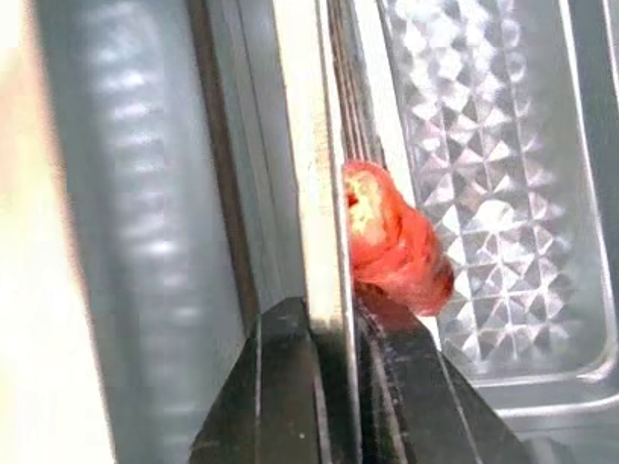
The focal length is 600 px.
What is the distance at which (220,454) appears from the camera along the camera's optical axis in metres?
0.061

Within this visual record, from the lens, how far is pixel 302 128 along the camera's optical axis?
0.073m

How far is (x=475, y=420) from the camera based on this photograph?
65 mm

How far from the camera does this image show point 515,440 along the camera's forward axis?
0.064 meters

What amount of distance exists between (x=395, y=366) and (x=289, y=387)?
13 mm

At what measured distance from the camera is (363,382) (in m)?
0.074

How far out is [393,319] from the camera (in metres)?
0.078

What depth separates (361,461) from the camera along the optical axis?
7.2 cm

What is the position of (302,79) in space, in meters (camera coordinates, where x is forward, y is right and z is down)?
(0.074, -0.001, -0.018)

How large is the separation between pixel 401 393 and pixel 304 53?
0.042m

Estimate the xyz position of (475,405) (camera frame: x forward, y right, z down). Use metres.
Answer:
(0.067, 0.018, 0.019)

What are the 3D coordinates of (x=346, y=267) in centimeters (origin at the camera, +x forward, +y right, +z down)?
(7.4, 0.4, 0.4)

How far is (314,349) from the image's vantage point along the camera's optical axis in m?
0.073

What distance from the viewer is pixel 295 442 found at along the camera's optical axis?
0.202ft
